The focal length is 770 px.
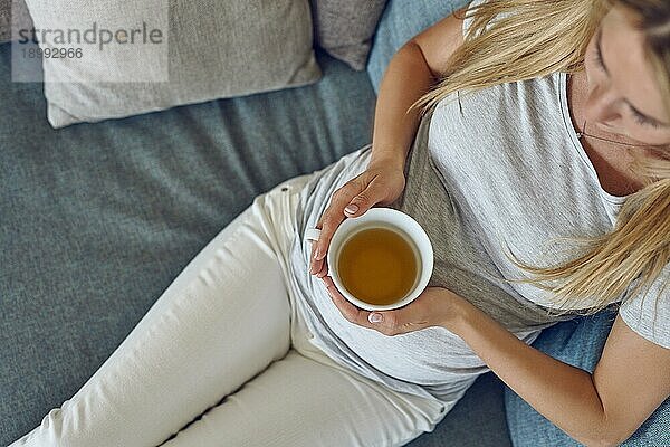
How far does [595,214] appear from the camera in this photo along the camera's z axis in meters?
0.92

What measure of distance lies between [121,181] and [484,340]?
25.6 inches

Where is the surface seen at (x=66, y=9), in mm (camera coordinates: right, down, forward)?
(-391, -311, 1126)

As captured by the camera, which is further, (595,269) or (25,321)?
(25,321)

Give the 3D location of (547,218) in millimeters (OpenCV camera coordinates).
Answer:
(257, -6, 935)

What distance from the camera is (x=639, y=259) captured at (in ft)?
2.83

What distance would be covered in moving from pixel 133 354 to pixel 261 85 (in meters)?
0.50

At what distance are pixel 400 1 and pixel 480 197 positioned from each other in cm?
44

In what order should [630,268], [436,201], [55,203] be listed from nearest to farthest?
[630,268] → [436,201] → [55,203]

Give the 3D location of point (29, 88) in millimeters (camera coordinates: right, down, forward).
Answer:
(-507, -223, 1284)

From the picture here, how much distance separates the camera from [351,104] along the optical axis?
1.36m

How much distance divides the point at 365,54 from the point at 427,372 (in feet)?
1.92

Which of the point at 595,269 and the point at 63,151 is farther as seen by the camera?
the point at 63,151

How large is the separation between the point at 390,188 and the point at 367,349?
0.23 meters

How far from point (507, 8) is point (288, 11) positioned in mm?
404

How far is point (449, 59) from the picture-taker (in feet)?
3.45

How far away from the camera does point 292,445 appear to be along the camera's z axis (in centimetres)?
105

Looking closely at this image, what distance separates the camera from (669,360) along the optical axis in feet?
2.88

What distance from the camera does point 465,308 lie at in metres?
0.94

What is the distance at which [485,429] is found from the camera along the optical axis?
4.01 ft

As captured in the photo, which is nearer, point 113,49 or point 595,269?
point 595,269

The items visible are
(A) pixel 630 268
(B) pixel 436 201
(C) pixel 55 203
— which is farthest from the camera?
(C) pixel 55 203

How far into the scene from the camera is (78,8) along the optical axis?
3.68 feet
